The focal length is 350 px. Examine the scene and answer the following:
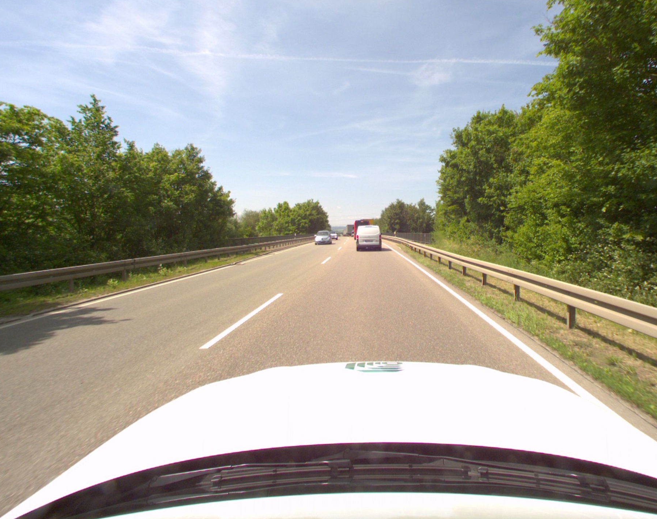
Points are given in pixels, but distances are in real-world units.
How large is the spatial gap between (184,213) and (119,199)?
6.42 m

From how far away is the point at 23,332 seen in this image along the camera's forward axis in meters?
6.51

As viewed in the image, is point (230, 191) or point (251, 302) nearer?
point (251, 302)

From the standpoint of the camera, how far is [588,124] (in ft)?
23.4

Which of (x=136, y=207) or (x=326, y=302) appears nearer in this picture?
(x=326, y=302)

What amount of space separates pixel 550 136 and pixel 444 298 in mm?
6010

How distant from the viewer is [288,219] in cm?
7476

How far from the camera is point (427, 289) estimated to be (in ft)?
28.9

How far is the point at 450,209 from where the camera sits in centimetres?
2594

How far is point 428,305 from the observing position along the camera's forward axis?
22.9 ft

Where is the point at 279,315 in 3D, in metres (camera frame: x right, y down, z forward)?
(-0.83, 0.98, 6.65)

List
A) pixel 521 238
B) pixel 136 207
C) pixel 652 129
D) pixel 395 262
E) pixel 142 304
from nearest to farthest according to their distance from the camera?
pixel 652 129
pixel 142 304
pixel 521 238
pixel 395 262
pixel 136 207

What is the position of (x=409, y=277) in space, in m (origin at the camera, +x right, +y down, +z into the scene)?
(2.66, 0.55, 11.21)

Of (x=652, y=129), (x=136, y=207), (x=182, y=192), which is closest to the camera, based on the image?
(x=652, y=129)

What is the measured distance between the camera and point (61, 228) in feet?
50.7

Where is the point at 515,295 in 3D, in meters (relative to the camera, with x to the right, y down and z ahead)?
(3.92, 0.75, 7.06)

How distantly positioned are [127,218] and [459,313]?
642 inches

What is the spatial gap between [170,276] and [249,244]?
12.6m

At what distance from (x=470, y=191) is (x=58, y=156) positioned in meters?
18.8

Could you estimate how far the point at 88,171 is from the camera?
15.6 meters

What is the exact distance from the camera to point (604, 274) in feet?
24.4

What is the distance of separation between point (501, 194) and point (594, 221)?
6078mm

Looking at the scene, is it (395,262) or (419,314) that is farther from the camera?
(395,262)
